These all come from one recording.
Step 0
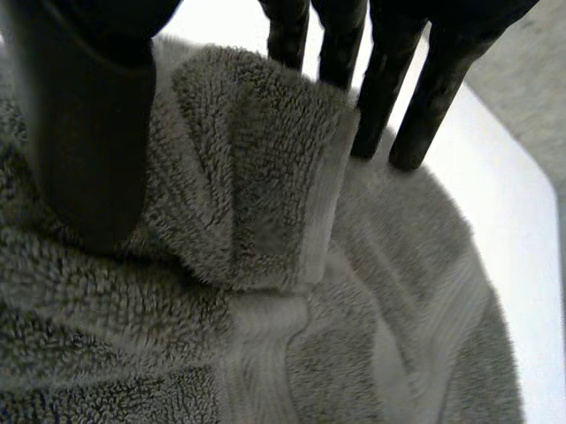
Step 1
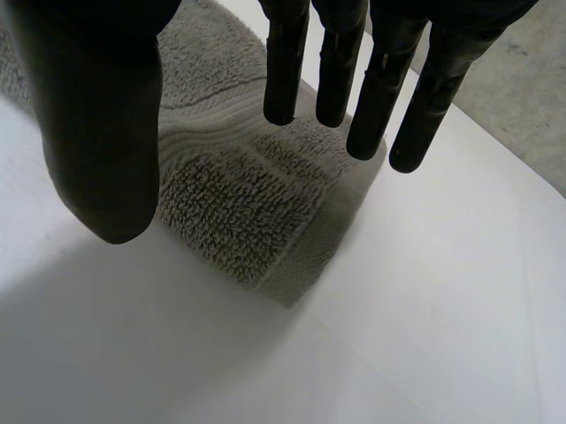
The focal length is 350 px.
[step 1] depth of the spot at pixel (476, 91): 21.7 inches.
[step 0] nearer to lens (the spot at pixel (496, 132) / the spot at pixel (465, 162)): The spot at pixel (465, 162).
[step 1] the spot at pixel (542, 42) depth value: 19.2 inches.
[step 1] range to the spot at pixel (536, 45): 19.3 inches.
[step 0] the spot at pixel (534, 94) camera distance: 20.8 inches.
